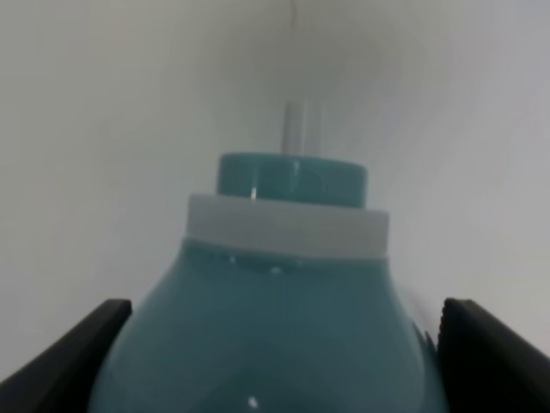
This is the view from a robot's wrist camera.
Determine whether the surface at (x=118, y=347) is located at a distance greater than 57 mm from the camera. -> Yes
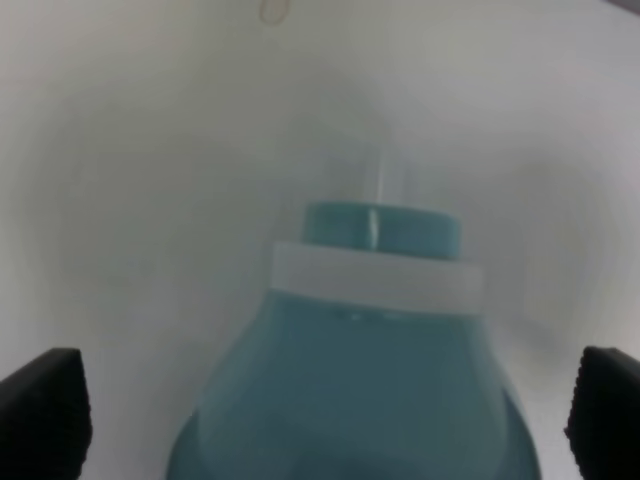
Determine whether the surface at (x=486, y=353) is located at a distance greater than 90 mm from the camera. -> Yes
